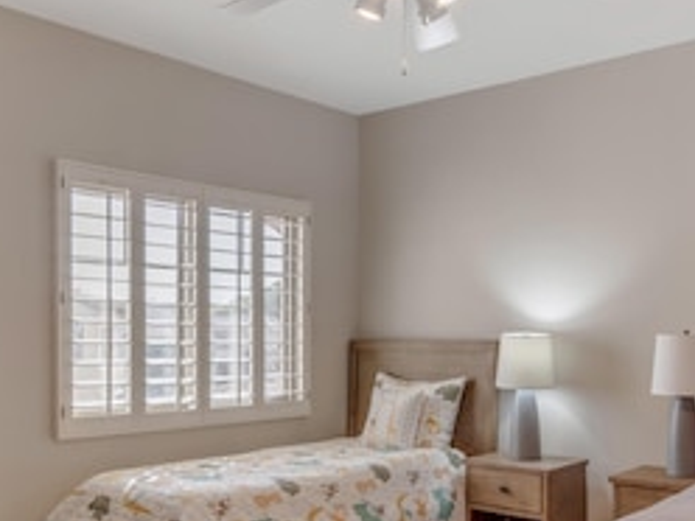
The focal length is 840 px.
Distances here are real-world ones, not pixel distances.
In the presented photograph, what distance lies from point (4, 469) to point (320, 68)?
8.20 ft

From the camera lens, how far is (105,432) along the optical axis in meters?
4.04

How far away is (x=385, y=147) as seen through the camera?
5360mm

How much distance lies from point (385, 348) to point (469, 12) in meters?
2.18

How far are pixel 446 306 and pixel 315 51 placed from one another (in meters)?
1.62

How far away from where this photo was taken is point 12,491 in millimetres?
3718

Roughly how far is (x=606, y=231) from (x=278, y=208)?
1.87 m

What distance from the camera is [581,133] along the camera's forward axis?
437 cm

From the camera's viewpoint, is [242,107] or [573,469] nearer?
[573,469]

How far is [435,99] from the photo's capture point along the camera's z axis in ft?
16.7

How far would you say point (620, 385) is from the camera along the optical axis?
4107 mm

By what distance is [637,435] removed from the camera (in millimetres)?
4030

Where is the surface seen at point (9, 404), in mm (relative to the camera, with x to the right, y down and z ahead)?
(-1449, 643, 3751)

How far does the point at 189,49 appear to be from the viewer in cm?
435

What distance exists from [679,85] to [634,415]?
1.64 metres

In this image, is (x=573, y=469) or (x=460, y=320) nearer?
(x=573, y=469)

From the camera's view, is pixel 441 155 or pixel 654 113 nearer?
pixel 654 113

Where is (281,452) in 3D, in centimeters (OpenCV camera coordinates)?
(-33, 100, 430)

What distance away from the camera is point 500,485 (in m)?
4.04

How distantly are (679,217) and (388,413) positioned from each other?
6.10ft

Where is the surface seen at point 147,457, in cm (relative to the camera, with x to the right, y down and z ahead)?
(-99, 100, 422)
